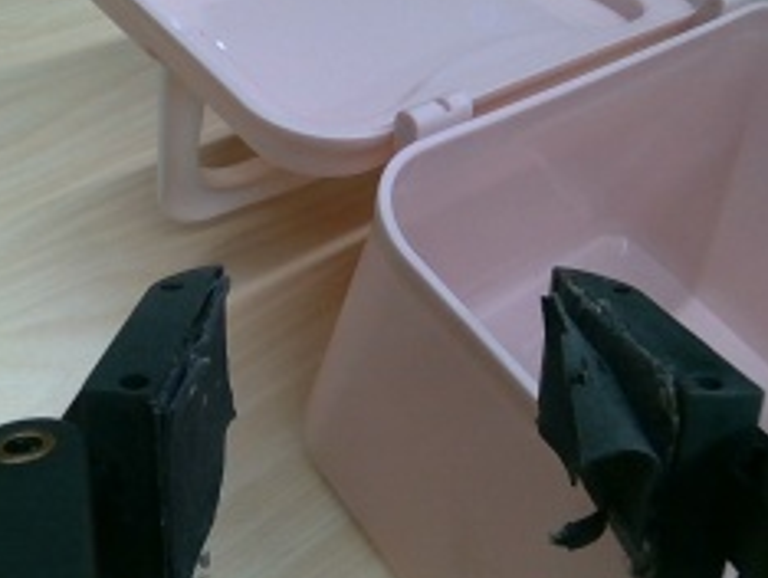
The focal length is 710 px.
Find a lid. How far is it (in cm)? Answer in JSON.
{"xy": [372, 14], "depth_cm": 26.7}
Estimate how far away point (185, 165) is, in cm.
25.7
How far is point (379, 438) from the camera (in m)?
0.20
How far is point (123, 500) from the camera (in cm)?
7.5
